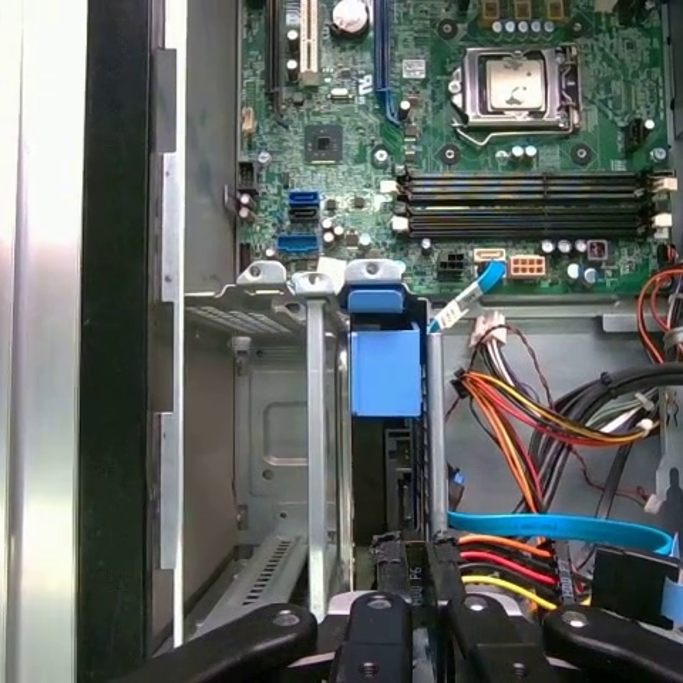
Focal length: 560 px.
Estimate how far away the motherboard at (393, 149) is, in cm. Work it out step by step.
True span ≈ 24.5 cm
Endpoints: (241, 149), (668, 149)
Apparent span = 668 - 241 = 427 px
Depth = focal length · true span / apparent span = 560 · 24.5 / 427 = 32.1 cm
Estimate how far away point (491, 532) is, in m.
0.217
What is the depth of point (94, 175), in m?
0.160
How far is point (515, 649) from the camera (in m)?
0.094
